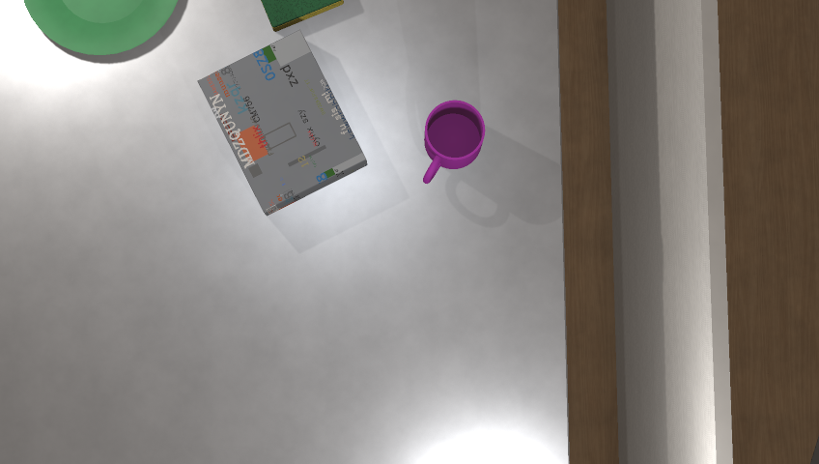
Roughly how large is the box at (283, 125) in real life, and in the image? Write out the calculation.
Physical size ≈ 20.5 cm
Edge pixels: (248, 55), (316, 189)
Apparent size = √((316 - 248)² + (189 - 55)²) = 150 px
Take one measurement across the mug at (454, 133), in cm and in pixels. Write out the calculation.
Physical size ≈ 9.1 cm
Edge pixels: (453, 168), (455, 100)
Apparent size = √((455 - 453)² + (168 - 100)²) = 68 px
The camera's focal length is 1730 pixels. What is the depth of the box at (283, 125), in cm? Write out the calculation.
Depth = focal length · physical size / apparent size = 1730 · 20.5 / 150 = 236.4 cm
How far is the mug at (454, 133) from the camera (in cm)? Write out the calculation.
Depth = focal length · physical size / apparent size = 1730 · 9.1 / 68 = 231.5 cm
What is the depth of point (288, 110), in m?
2.325
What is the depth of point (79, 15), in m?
2.395
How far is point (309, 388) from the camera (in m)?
2.351
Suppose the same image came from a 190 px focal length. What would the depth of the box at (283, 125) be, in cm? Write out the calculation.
Depth = focal length · physical size / apparent size = 190 · 20.5 / 150 = 26.0 cm
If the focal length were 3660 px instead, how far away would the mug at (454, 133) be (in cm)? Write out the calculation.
Depth = focal length · physical size / apparent size = 3660 · 9.1 / 68 = 489.8 cm
